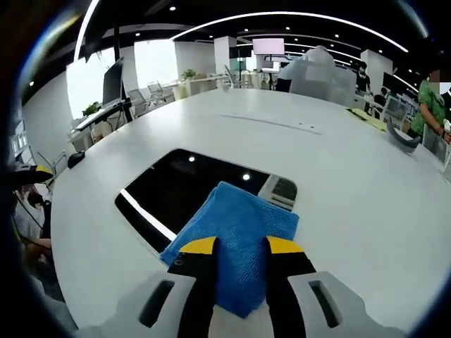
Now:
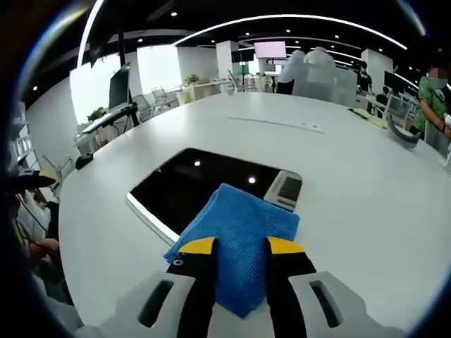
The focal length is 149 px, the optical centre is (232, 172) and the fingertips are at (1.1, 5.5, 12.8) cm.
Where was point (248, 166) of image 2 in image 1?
[240, 168]
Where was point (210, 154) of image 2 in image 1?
[201, 155]
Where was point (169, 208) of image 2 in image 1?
[165, 206]
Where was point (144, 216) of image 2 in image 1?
[139, 214]
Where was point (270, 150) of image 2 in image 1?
[264, 151]
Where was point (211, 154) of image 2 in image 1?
[202, 156]
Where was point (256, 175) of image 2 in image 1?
[250, 172]
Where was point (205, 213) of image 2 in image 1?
[204, 212]
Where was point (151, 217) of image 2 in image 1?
[147, 216]
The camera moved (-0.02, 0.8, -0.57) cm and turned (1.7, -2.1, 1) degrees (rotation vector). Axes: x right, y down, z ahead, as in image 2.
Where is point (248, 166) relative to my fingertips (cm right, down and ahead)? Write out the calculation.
Same point in image 1: (240, 168)
Lens distortion: small
Without the rotation = (240, 168) rotated by (-1.7, 2.1, -1) degrees = (245, 172)
Shift in y = 172 − 166 = 6 px, too small to triangulate
Depth by eye ≈ 23.2 cm
Right of the camera = (x − centre x) × depth / focal length = (248 − 232) × 23.2 / 149 = 2.5 cm
Down from the camera = (y − centre y) × depth / focal length = (166 − 172) × 23.2 / 149 = -0.9 cm
Offset = (right, down, depth) − fingertips = (2.5, -0.9, 23.2) − (1.1, 5.5, 12.8) = (1.4, -6.4, 10.4) cm
Between the fingers? no
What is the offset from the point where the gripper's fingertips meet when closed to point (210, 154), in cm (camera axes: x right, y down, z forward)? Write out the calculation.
Same point in image 1: (201, 155)
Lens distortion: small
Without the rotation = (201, 155) rotated by (-1.7, 2.1, -1) degrees = (206, 160)
Shift in y = 160 − 154 = 6 px, too small to triangulate
Depth by eye ≈ 27.1 cm
Right of the camera = (x − centre x) × depth / focal length = (210 − 232) × 27.1 / 149 = -4.0 cm
Down from the camera = (y − centre y) × depth / focal length = (154 − 172) × 27.1 / 149 = -3.3 cm
Offset = (right, down, depth) − fingertips = (-4.0, -3.3, 27.1) − (1.1, 5.5, 12.8) = (-5.1, -8.8, 14.3) cm
Between the fingers? no
